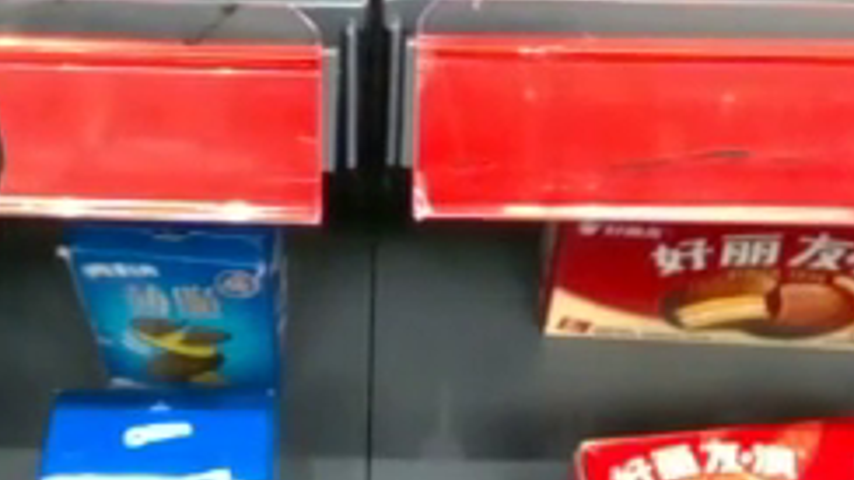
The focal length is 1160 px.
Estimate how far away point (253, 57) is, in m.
0.249
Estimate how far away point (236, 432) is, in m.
0.504
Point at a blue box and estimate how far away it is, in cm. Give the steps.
Position in the image: (180, 282)
Edges: (85, 308), (281, 308)
Size in the image = 281 - 85 = 196 px
True size ≈ 10.4 cm
Depth = focal length × true size / size in the image = 1160 × 10.4 / 196 = 61.6 cm
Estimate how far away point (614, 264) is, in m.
0.631
